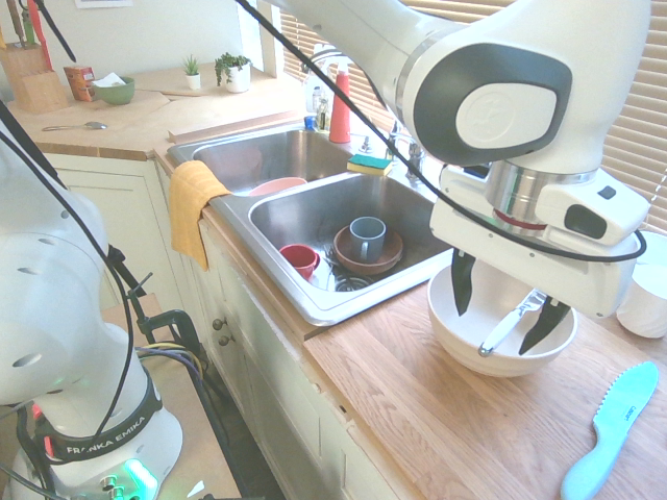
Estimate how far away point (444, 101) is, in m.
0.277
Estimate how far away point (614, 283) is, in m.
0.338
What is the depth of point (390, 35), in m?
0.359
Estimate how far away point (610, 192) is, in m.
0.332
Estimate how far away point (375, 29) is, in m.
0.355
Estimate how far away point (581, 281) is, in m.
0.363
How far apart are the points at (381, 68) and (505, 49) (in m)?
0.126
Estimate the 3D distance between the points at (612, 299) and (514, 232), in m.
0.099
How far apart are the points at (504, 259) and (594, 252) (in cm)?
8.5
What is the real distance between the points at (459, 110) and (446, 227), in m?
0.199
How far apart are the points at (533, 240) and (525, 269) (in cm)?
3.2
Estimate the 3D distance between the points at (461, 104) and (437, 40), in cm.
5.8
